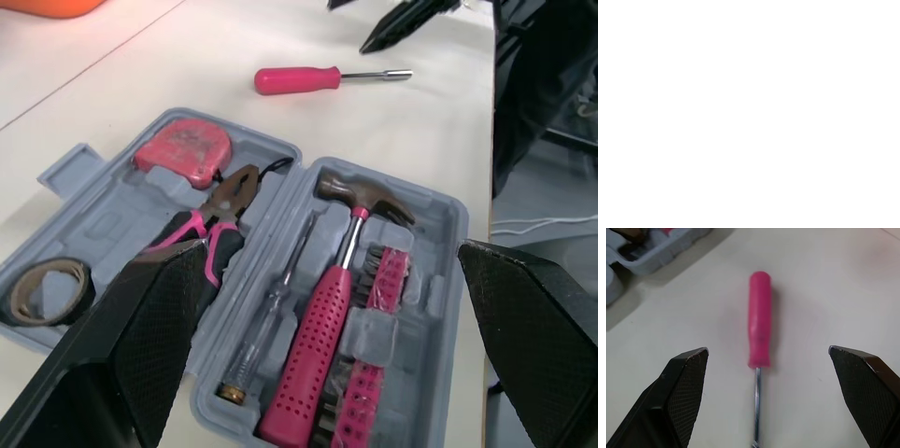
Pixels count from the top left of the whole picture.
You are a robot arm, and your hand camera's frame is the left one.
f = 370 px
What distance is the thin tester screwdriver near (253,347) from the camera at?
I'd say 19.7 centimeters.
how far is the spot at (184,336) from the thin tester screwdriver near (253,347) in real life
approx 12.1 centimeters
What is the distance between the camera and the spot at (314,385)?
Around 18.5 centimeters.
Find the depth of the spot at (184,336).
The spot at (184,336) sits about 8.3 centimeters away.
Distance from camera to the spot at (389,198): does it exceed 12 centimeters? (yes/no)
Yes.
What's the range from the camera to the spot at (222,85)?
Roughly 35.9 centimeters from the viewpoint.
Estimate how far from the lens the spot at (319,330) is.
It's 20.1 centimeters away.
